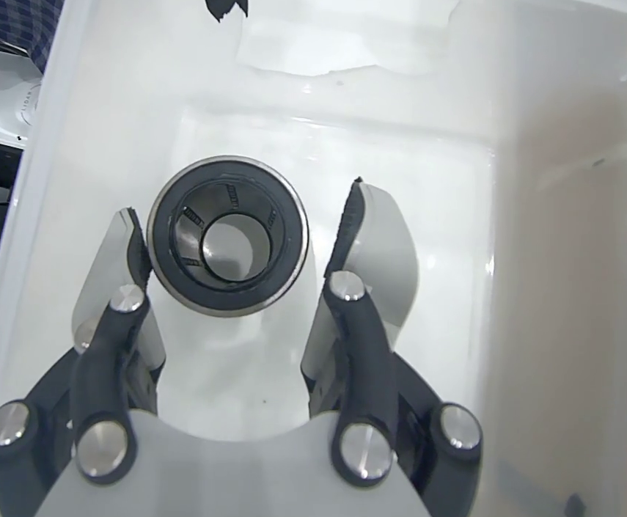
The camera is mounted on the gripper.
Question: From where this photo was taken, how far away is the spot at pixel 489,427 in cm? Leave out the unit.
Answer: 18.4

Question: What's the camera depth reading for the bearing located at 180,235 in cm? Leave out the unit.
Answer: 10.5

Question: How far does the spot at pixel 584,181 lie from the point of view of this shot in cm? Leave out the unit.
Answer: 14.7

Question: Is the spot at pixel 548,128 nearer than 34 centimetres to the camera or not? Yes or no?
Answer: yes

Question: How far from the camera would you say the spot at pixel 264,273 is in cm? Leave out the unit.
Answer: 10.7

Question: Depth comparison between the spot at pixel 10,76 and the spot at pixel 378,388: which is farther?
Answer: spot at pixel 10,76

